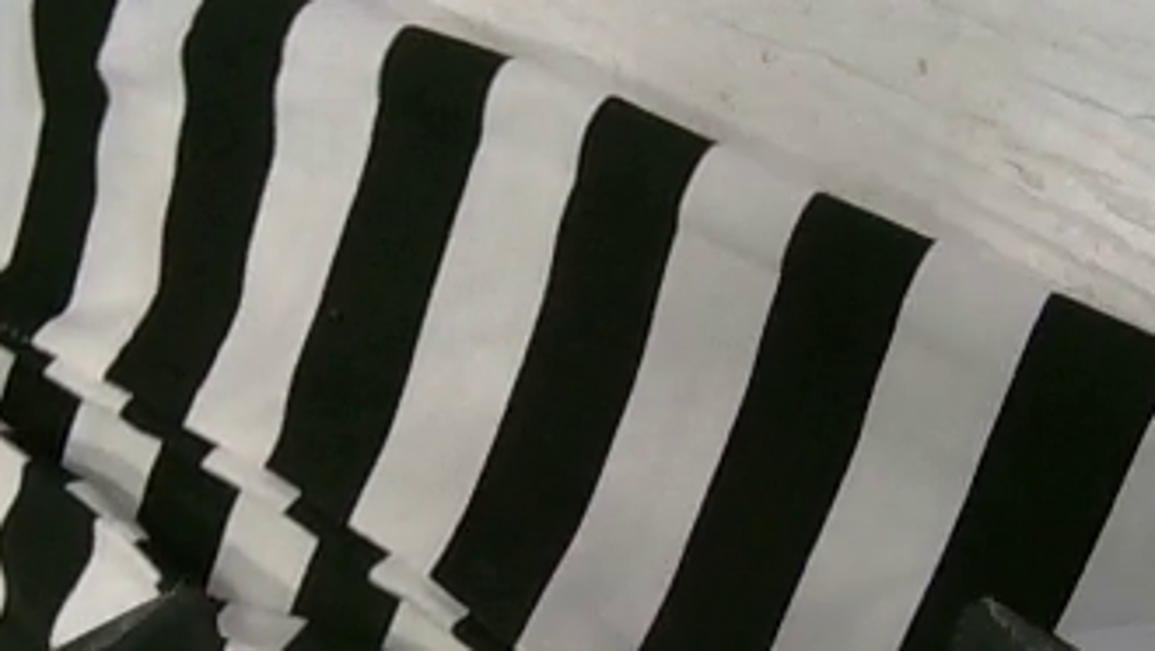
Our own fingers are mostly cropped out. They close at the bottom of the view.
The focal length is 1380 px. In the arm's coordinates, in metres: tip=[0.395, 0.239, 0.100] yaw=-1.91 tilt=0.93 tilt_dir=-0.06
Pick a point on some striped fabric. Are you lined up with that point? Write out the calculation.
Striped fabric: pixel (12, 260)
Going straight down, the gripper lands at: (772, 582)
Offset right in the image ≈ -0.158 m
Offset up in the image ≈ 0.060 m
Image right, in the arm's axes = (cos(yaw), sin(yaw)) = (cos(-1.91), sin(-1.91)) = (-0.333, -0.943)
Image up, in the arm's axes = (-sin(yaw), cos(yaw)) = (0.943, -0.333)
Move = offset right · image right + offset up · image up = -0.158 · (-0.333, -0.943) + 0.060 · (0.943, -0.333) = (0.109, 0.129) m
New position = tip + move = (0.395, 0.239) + (0.109, 0.129) = (0.504, 0.368) m
Distance to move = √(0.109² + 0.129²) = 0.169 m
Lined up (within 0.02 m)? 0.169 ≥ 0.02, so no
